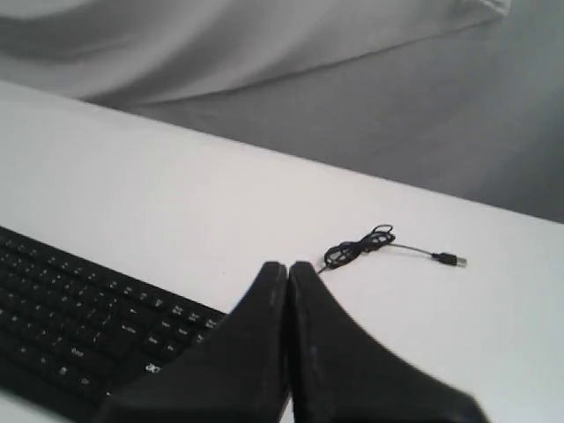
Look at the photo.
please estimate depth for point <558, 107>
[a] 2.00 metres [b] 1.35 metres [c] 0.62 metres [d] 0.92 metres
Answer: d
Which is closer to where the photo was taken from, point <46, 176> or point <437, 251>?
[a] point <437, 251> [b] point <46, 176>
Answer: a
Point <548, 98> is how far from the camera?
[a] 0.22 metres [b] 0.35 metres [c] 0.57 metres [d] 0.92 metres
Answer: d
how far away is point <427, 95> from point <25, 248>
[a] 1.85 metres [b] 0.88 metres [c] 3.88 metres [d] 8.15 metres
Answer: b
Point <427, 95> closer than 2 metres to the lens?
[a] No [b] Yes
Answer: b
Point <25, 248> — depth?
[a] 0.29 metres [b] 0.86 metres [c] 0.50 metres
Answer: c
